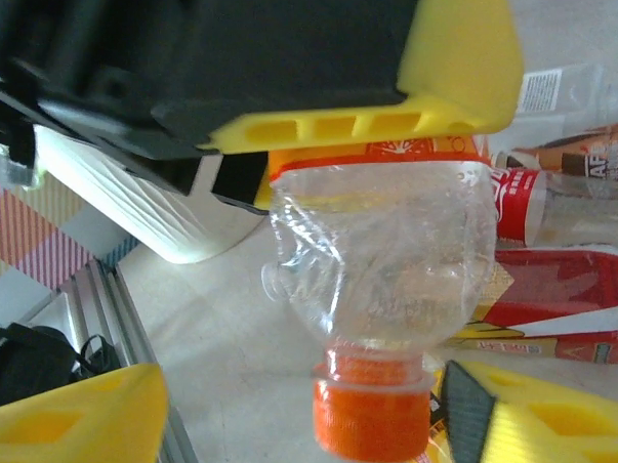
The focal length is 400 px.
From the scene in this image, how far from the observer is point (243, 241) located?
1.669 ft

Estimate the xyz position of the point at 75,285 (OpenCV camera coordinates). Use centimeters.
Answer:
(-37.1, 8.5, 62.4)

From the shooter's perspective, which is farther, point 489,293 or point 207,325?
point 207,325

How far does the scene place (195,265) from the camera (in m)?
0.519

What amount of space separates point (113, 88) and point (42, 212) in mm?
633

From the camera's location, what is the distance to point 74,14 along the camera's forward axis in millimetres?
63

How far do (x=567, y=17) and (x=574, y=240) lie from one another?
36.5 cm

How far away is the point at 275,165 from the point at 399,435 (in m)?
0.068

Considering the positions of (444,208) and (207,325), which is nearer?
(444,208)

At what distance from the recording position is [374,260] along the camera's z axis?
89mm

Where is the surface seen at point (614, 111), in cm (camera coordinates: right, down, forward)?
(25.5, -10.1, 34.1)

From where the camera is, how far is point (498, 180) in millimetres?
318

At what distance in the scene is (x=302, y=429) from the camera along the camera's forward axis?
32.3cm

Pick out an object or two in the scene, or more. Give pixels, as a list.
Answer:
- crushed clear plastic bottle [384,262]

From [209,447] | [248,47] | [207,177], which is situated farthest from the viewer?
[207,177]

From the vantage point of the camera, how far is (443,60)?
63mm

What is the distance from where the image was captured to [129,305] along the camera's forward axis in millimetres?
529

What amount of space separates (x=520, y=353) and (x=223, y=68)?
28.8 cm
